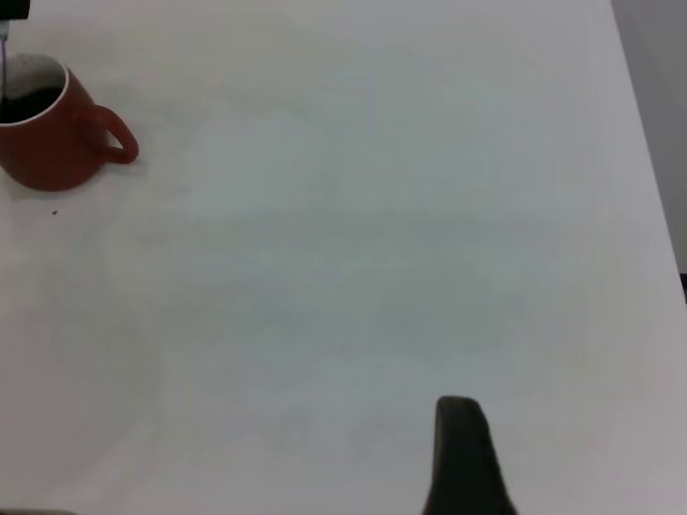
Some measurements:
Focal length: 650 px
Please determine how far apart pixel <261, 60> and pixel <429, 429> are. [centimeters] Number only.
40

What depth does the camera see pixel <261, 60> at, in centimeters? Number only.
66

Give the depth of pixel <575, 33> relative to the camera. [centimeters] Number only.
68

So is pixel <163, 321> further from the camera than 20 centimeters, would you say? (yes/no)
yes

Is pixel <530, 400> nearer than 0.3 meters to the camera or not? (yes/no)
no

